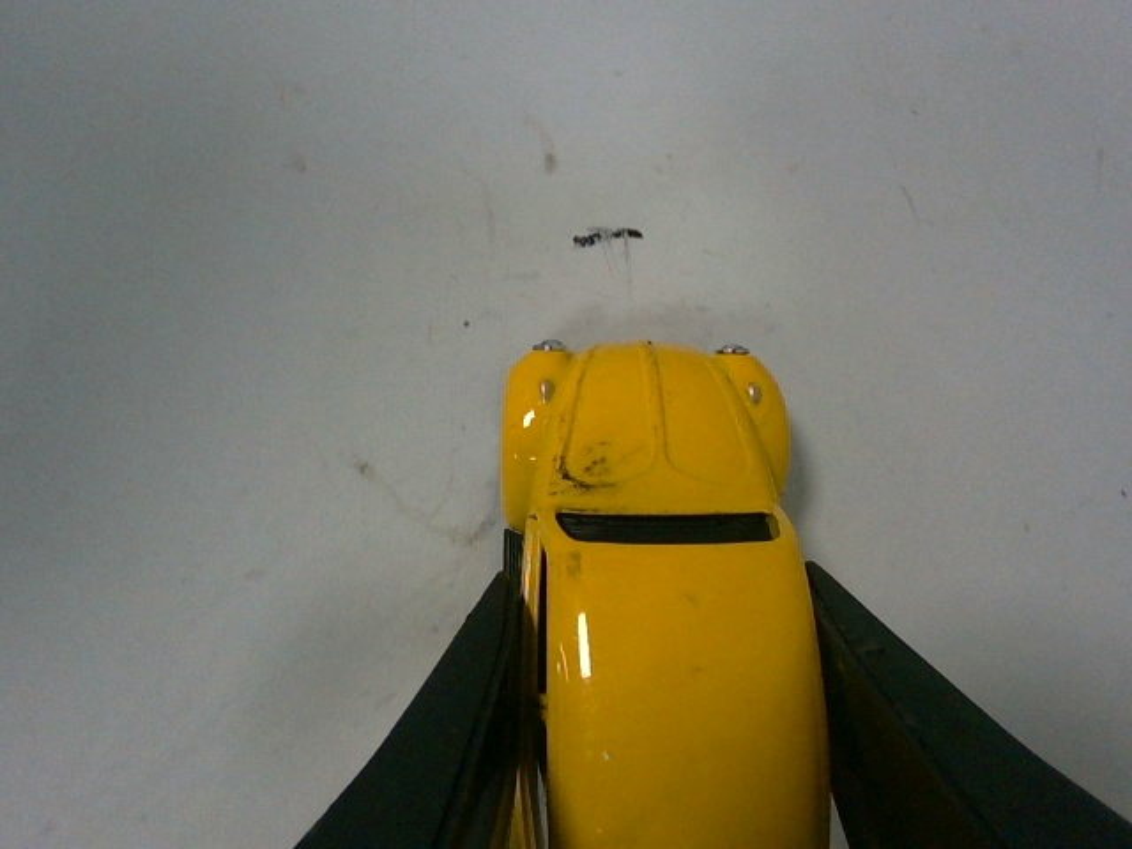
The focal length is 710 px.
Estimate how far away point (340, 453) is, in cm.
12.9
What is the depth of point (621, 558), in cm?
8.6
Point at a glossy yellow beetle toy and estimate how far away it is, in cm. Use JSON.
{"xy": [674, 708], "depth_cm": 7.7}
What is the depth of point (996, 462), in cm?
14.3
